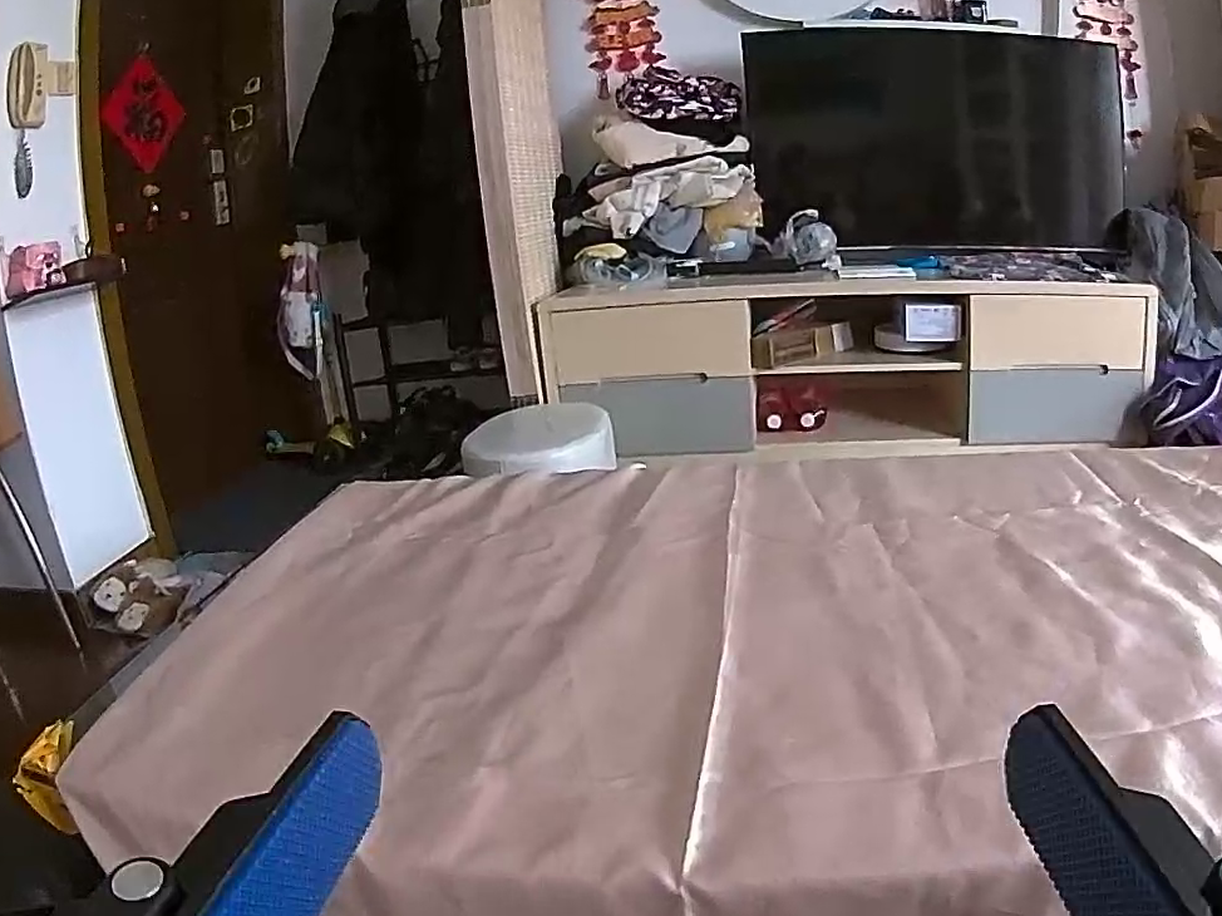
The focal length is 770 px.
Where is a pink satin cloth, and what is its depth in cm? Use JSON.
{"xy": [823, 646], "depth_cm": 45.9}
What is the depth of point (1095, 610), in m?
0.463
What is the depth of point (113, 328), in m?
1.427
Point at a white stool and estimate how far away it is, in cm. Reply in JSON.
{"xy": [541, 439], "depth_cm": 150.1}
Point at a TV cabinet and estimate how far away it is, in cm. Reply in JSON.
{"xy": [848, 358], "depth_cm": 180.7}
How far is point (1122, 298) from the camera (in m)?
1.578
